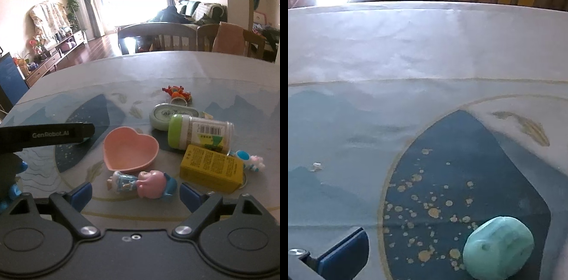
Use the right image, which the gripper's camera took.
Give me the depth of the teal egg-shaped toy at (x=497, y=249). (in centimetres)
16.0 centimetres
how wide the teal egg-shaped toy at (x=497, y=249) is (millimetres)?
38 millimetres
